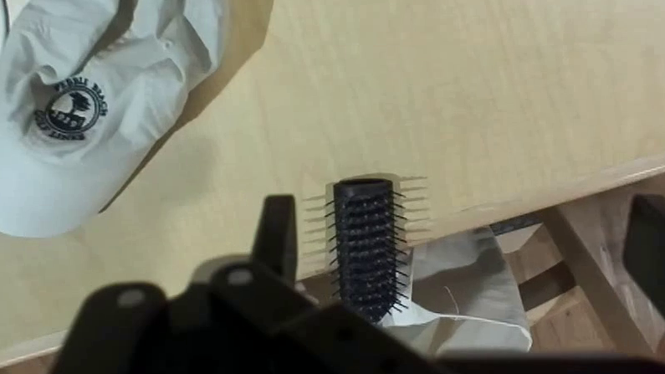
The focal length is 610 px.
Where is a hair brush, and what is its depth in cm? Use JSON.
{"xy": [366, 239], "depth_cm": 46.2}
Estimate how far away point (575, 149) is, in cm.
46.1
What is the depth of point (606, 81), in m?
0.444
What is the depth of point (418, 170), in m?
0.468
